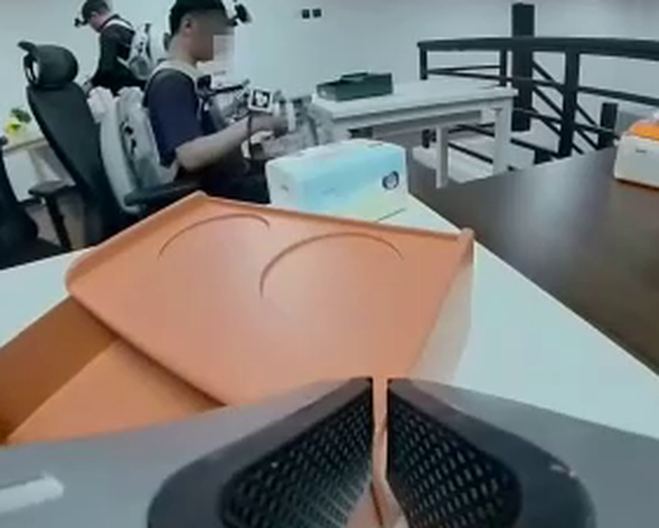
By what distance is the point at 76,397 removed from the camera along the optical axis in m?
0.228

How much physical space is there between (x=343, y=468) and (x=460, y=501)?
35mm

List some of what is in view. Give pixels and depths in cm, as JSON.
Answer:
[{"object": "lid", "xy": [268, 285], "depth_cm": 20.6}]

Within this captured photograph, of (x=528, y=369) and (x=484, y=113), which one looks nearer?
(x=528, y=369)

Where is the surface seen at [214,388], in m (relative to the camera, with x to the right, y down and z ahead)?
(-0.051, 0.055, 0.154)

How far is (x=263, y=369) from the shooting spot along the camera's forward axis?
0.157 m

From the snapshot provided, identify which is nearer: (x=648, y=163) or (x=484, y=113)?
(x=648, y=163)

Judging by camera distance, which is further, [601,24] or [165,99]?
[601,24]

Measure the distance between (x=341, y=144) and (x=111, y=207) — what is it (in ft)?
3.466

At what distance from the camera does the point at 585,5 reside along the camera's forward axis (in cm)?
322.5

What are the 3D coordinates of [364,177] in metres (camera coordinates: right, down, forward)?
(0.037, -0.092, 0.366)

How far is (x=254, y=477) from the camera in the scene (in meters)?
0.070

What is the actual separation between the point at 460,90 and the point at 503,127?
0.876 feet

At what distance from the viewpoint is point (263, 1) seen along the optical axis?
9.796 ft

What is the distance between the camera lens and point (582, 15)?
10.776 feet

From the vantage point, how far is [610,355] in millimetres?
196

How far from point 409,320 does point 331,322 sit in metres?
0.037

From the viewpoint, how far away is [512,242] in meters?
0.334
